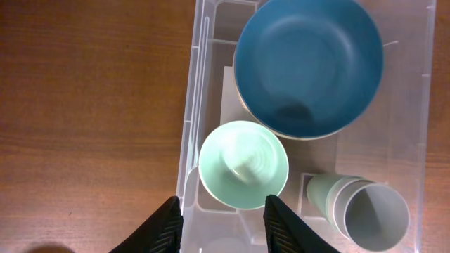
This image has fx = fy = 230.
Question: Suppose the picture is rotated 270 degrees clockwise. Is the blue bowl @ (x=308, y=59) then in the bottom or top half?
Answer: Top

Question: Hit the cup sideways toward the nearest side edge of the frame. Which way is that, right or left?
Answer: Right

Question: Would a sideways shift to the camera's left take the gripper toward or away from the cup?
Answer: Away from

